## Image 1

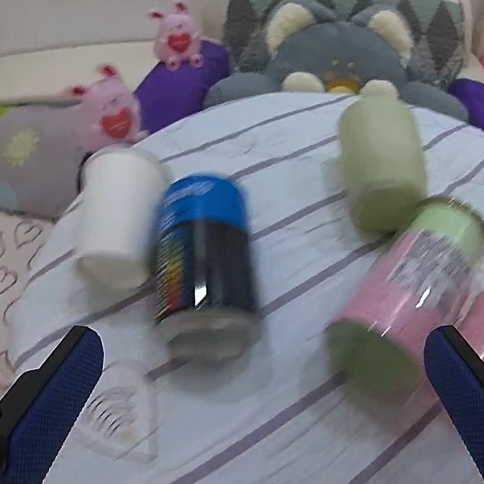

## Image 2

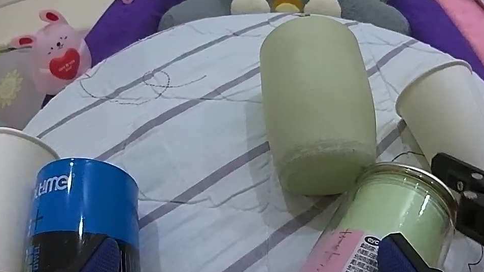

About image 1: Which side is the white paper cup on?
left
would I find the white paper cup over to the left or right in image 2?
right
